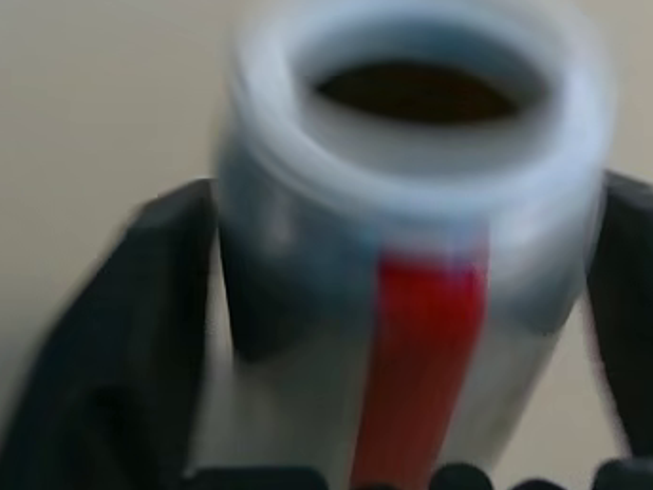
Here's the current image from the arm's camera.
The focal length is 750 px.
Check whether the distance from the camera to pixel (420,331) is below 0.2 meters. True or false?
true

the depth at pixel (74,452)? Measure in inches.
3.2 inches

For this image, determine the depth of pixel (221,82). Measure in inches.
11.5 inches

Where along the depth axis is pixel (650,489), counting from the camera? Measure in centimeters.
6.4 centimeters

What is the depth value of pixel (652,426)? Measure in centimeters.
9.5 centimeters

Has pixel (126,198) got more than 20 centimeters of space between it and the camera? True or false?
true

